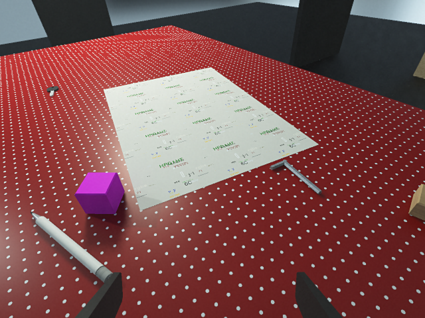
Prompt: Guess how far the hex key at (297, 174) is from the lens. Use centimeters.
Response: 24 cm

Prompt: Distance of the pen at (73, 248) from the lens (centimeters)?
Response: 18 cm

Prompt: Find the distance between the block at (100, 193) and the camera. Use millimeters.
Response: 200 mm

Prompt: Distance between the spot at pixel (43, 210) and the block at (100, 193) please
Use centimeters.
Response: 7 cm

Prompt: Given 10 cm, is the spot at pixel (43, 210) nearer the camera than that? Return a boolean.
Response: False

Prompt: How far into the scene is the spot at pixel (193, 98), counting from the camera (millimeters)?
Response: 386 mm

